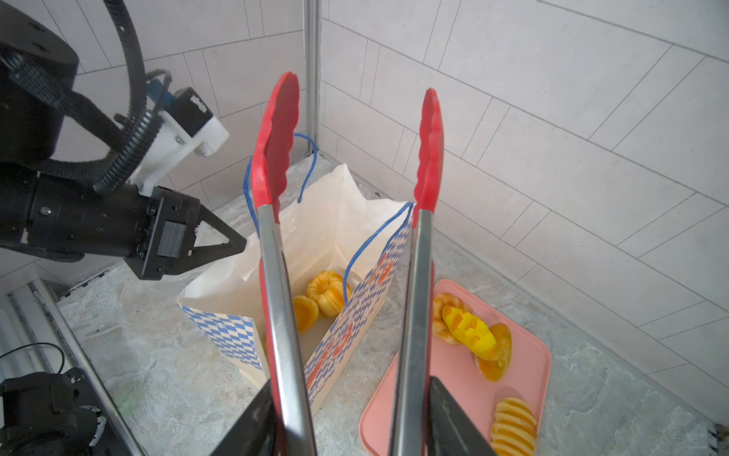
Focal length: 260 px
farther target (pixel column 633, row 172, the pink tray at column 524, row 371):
pink tray at column 524, row 371
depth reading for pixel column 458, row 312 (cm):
51.4
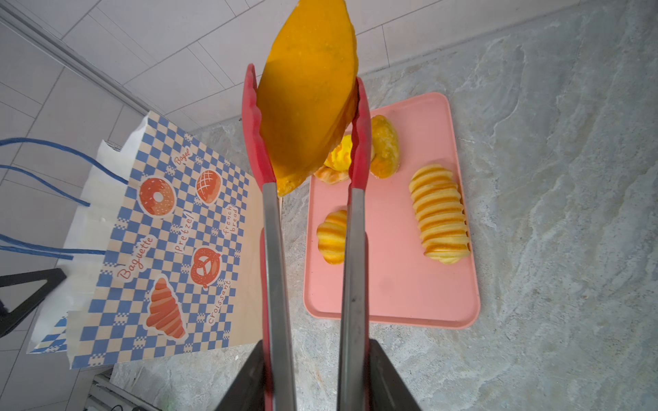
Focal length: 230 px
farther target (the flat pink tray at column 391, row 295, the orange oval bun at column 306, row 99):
flat pink tray
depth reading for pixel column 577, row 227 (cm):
29.3
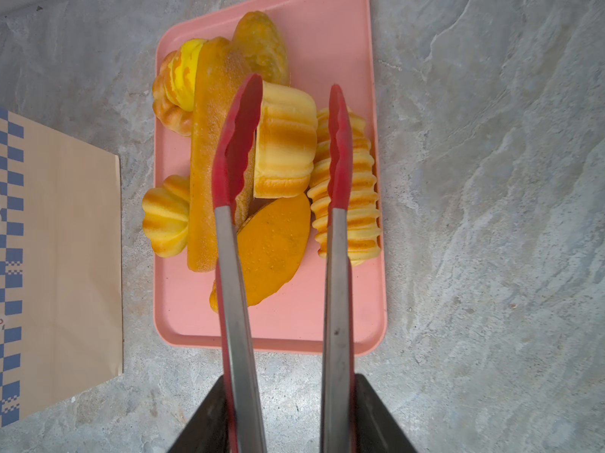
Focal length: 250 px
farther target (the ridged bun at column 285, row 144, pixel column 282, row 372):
pixel column 282, row 372
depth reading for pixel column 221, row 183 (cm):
11.1
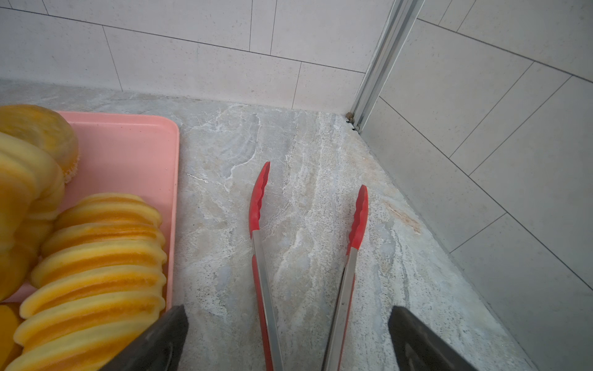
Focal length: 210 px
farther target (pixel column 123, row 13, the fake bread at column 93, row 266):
pixel column 123, row 13
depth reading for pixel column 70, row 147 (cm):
18.6
